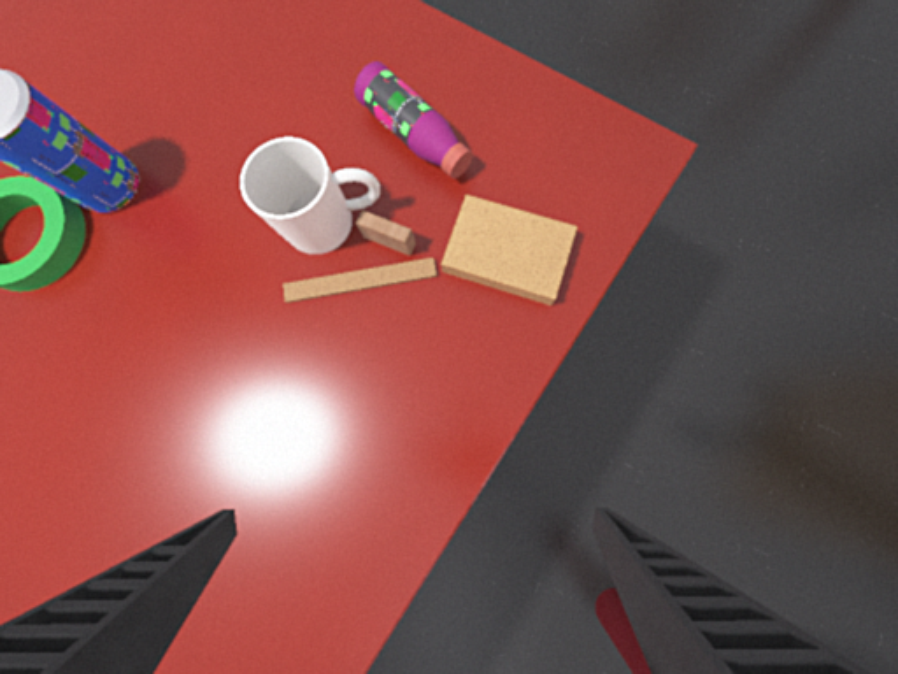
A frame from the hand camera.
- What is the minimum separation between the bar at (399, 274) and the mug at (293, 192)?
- 3 centimeters.
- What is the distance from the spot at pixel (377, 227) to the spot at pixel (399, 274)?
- 5 centimeters.
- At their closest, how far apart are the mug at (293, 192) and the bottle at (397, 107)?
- 6 centimeters.
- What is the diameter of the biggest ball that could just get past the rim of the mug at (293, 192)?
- 7 centimeters.
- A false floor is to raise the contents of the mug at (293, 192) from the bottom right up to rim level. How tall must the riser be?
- 8 centimeters.
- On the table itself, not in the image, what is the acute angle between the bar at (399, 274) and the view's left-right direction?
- 9°.
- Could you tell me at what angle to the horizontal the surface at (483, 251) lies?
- 0°.
